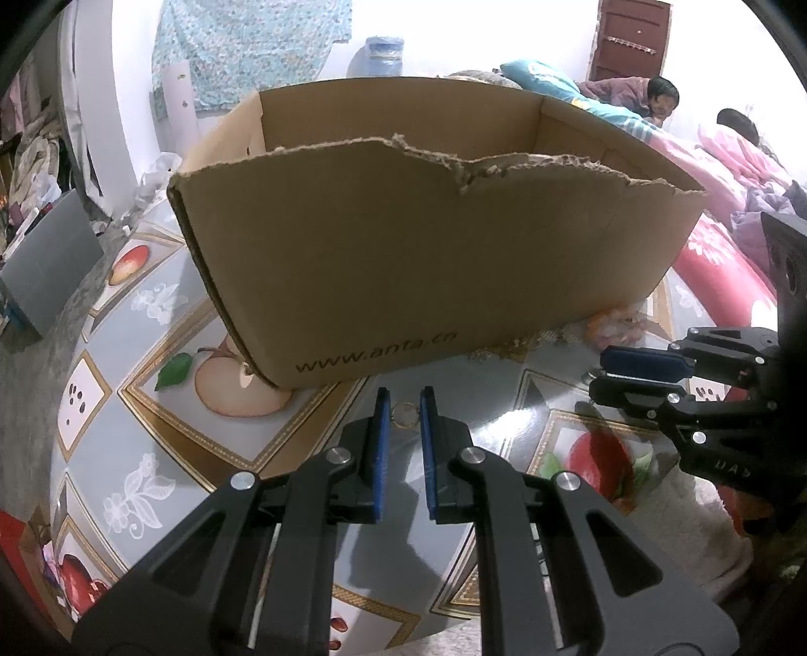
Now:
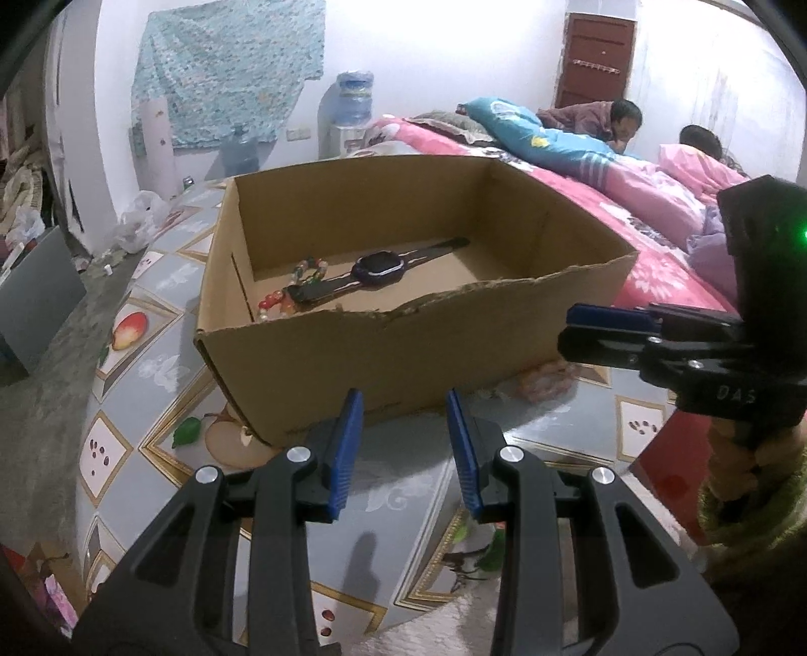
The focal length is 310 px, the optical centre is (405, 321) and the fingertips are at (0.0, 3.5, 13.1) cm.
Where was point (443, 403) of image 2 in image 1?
[505, 342]
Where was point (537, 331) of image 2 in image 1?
[619, 259]
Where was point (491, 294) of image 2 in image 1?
[588, 178]
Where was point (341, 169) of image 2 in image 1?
[379, 86]
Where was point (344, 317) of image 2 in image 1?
[405, 158]
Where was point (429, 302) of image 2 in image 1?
[520, 165]
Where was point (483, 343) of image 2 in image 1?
[568, 257]
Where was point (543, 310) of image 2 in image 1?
[629, 230]
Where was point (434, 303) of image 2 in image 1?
[526, 169]
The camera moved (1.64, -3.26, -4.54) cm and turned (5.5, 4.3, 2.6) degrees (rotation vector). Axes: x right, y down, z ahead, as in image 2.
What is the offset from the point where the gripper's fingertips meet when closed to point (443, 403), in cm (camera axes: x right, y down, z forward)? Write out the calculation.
Match in image 1: (505, 342)
Lens distortion: small
Corrected for the turn = (505, 342) rotated by (-5.5, -4.3, -2.6) degrees = (482, 367)
Disparity in x = 482 - 443 = 39 px
Pixels from centre = 482 - 405 = 77 px
Depth = (focal length * move right - pixels from centre * move ahead) / disparity = (310 * 1.64 - 77 * (-4.54)) / 39 = (508.4 - (-349.58)) / 39 = 857.98 / 39 = 22.0 cm
Right of the camera ≈ 2.8 cm
Down from the camera ≈ 6.0 cm
Offset = (right, down, depth) - fingertips = (2.8, 6.0, 22.0) - (0.0, 3.5, 13.1) = (2.8, 2.5, 8.9) cm
Between the fingers? no
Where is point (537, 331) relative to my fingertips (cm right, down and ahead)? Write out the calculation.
Match in image 1: (619, 259)
Lens distortion: too large to triangulate
Depth by eye ≈ 19.4 cm
Right of the camera ≈ 8.9 cm
Down from the camera ≈ 0.7 cm
Offset = (right, down, depth) - fingertips = (8.9, 0.7, 19.4) - (0.0, 3.5, 13.1) = (8.9, -2.8, 6.3) cm
Between the fingers? no
